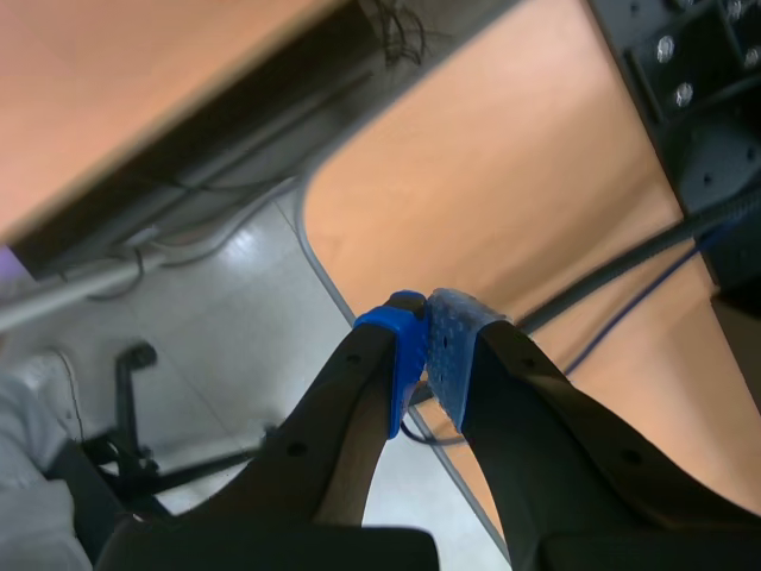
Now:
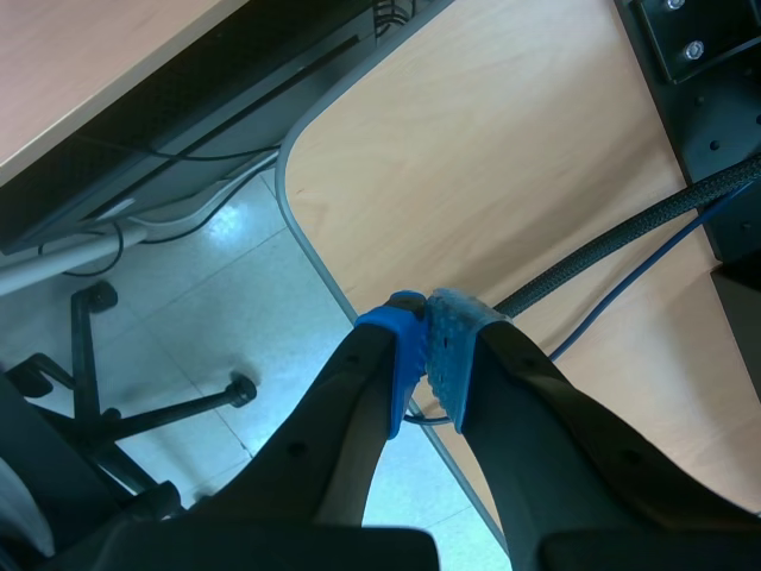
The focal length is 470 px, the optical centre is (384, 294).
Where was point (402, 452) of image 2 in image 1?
[412, 473]
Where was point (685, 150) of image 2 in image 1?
[680, 184]
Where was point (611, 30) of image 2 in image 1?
[607, 74]
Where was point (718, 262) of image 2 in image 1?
[717, 288]
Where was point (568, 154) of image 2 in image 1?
[569, 187]
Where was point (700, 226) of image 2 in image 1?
[698, 254]
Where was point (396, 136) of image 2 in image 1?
[406, 173]
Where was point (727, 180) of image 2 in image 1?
[720, 212]
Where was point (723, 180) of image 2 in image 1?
[716, 212]
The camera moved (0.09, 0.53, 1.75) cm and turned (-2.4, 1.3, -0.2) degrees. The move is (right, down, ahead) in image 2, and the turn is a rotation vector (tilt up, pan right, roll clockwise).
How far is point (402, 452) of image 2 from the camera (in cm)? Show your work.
Match in image 1: (412, 473)
Lens distortion: small
Without the rotation = (412, 473) rotated by (2.4, -1.3, 0.2) degrees = (400, 451)
Disparity in x = 400 - 402 = -2 px, too small to triangulate
Depth by eye ≈ 114.2 cm
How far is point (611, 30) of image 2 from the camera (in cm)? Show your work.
Match in image 1: (607, 74)
Lens distortion: small
Without the rotation = (607, 74) rotated by (2.4, -1.3, 0.2) degrees = (599, 53)
Disparity in y = 53 - 30 = 23 px
Pixels from centre = 53 - 294 = -241 px
Depth = (focal length · move down - pixels from centre · move ahead) / disparity = (470 · 0.53 - (-241) · 1.75) / 23 = (249.1 - (-421.75)) / 23 = 670.85 / 23 = 29.2 cm
